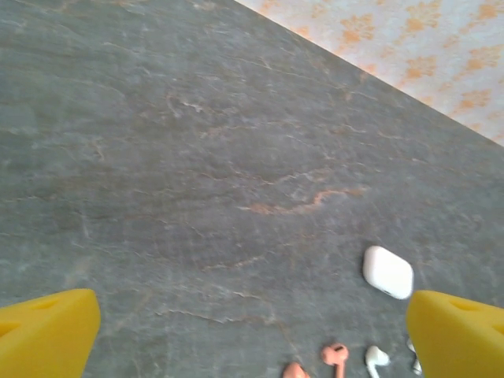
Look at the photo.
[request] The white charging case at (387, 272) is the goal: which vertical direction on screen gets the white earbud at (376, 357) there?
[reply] Up
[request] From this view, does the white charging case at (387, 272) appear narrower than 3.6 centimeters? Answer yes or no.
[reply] No
